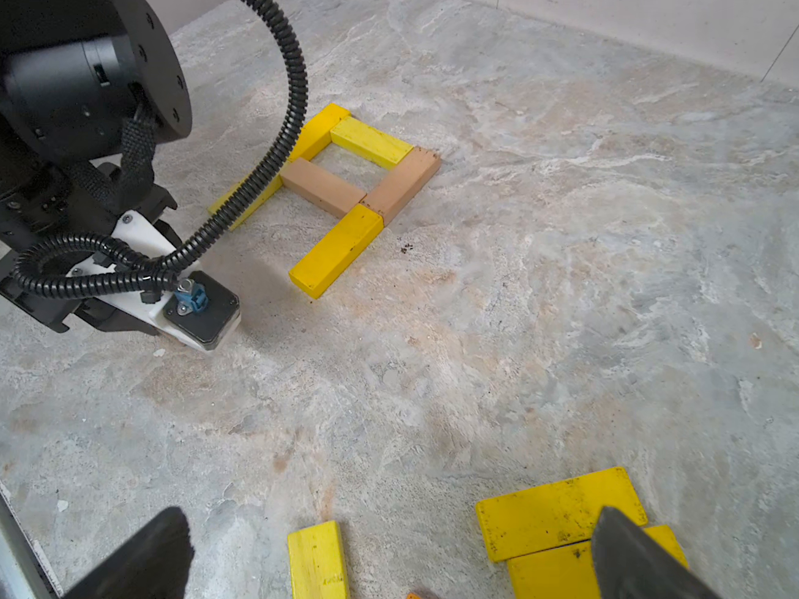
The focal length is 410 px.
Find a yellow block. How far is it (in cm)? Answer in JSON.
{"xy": [546, 517], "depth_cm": 23.5}
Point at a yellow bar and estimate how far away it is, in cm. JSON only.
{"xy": [313, 545], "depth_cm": 23.9}
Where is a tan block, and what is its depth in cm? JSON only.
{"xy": [407, 178], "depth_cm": 39.2}
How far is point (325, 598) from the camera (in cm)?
22.8
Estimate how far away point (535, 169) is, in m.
0.399
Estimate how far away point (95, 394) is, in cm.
31.7
